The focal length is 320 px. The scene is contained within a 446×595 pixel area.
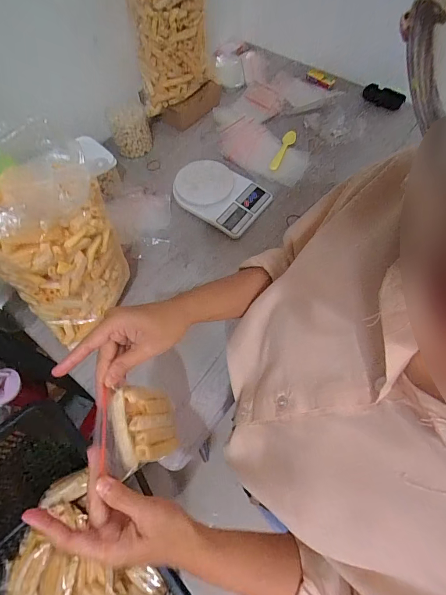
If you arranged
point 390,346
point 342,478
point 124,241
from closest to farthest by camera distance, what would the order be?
point 390,346 < point 342,478 < point 124,241

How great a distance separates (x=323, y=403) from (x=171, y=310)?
0.165 meters

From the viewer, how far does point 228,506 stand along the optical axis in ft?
2.187

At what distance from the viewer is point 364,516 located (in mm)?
216

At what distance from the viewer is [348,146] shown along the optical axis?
0.823m

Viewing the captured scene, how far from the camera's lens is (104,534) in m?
0.257

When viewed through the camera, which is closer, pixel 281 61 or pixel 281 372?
pixel 281 372

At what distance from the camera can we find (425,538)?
0.192 meters

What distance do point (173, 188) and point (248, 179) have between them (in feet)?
0.584

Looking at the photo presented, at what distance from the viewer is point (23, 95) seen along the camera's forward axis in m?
0.774

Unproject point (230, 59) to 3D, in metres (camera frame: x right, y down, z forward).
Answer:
(0.023, -0.715, 0.972)

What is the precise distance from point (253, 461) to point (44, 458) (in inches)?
28.49

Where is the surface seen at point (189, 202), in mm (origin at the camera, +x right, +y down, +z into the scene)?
(-75, -214, 730)

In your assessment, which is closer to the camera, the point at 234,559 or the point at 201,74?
the point at 234,559

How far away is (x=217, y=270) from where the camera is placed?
2.251 ft

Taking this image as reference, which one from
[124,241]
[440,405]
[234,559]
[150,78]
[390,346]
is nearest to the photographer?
[440,405]

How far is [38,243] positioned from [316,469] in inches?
15.48

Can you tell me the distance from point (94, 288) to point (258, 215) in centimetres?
39.1

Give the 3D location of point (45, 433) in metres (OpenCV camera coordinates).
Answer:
(-0.445, 0.342, 0.811)

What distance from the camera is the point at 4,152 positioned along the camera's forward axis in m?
0.428

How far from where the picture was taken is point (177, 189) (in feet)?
2.399

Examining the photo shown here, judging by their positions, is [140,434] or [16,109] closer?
[140,434]

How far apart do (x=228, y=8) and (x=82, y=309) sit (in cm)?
79.4
